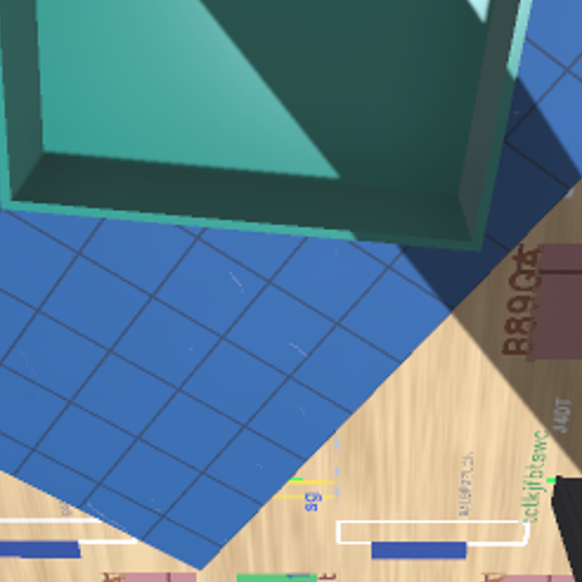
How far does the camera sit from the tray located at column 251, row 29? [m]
roughly 0.343 meters
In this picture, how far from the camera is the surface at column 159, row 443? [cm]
roughly 48.2 centimeters
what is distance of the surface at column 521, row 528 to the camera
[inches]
roughly 20.0 inches
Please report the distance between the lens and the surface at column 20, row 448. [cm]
roughly 48.9 centimeters
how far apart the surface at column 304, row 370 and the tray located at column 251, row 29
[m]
roughly 0.188 meters
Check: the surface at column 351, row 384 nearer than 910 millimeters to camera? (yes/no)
yes
